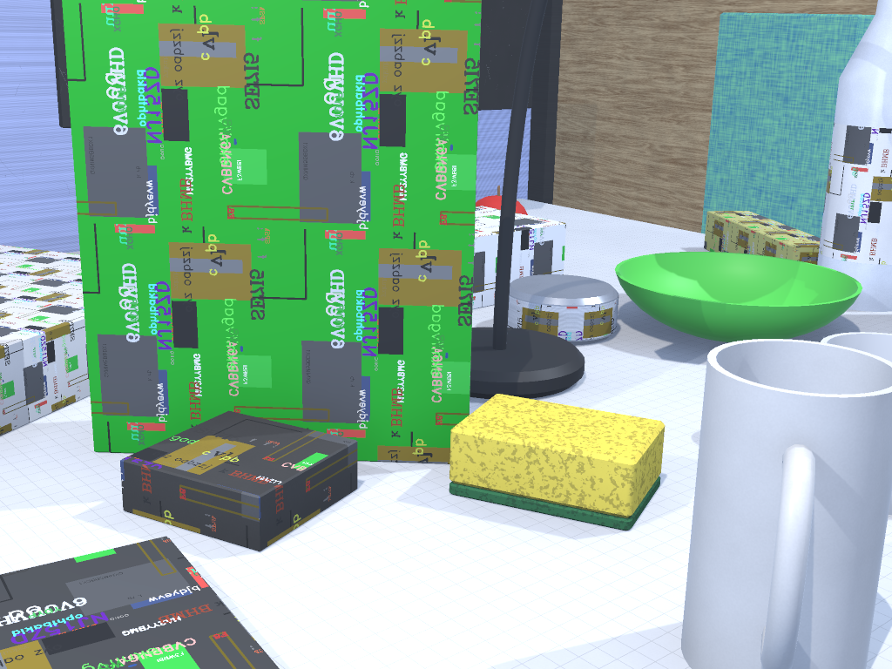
> What's the depth to the mug at [748, 504]? (in centimeters) Reply in plain English.
The range from the camera to the mug at [748, 504] is 36.8 cm.
> Length of the sponge at [557, 460]? (in centimeters) Reply in plain English.
In real life, the sponge at [557, 460] is about 10.6 cm long.
> Where along the depth axis is the sponge at [557, 460], counting from the camera? (in centimeters) Reply in plain English.
The camera sees the sponge at [557, 460] at a depth of 51.5 cm.
> Which has the lower depth value, the bowl or the box at [239, 478]? Reply in plain English.
Weighing the bowl against the box at [239, 478] for camera distance, the nearer is the box.
